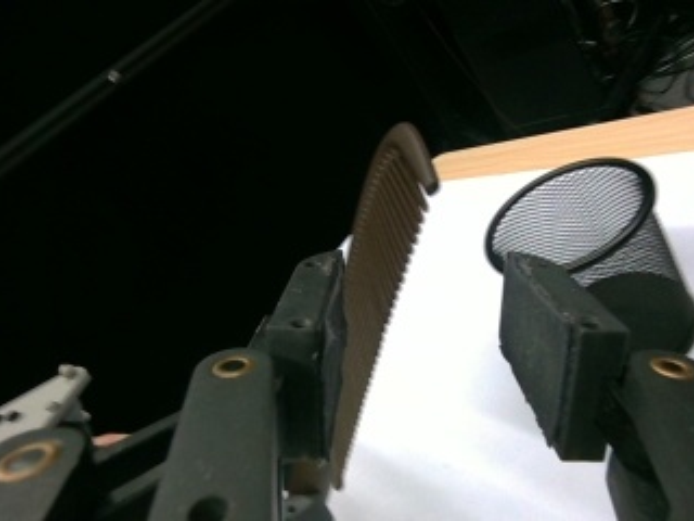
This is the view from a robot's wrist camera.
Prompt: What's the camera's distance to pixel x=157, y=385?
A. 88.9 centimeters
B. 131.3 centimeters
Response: B. 131.3 centimeters

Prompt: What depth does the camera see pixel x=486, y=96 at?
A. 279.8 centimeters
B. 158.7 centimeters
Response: B. 158.7 centimeters

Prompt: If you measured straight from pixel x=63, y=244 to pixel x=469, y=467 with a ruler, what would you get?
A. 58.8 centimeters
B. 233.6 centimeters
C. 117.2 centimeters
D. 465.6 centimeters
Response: C. 117.2 centimeters

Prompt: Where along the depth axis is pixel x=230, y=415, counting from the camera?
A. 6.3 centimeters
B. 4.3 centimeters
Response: A. 6.3 centimeters

